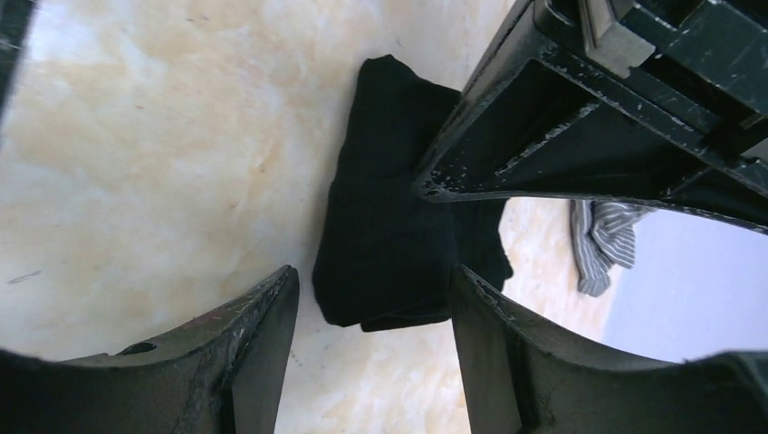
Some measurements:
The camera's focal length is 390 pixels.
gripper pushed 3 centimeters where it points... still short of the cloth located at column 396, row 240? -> no
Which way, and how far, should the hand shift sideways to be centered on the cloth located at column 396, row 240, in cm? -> 0.9 centimeters right
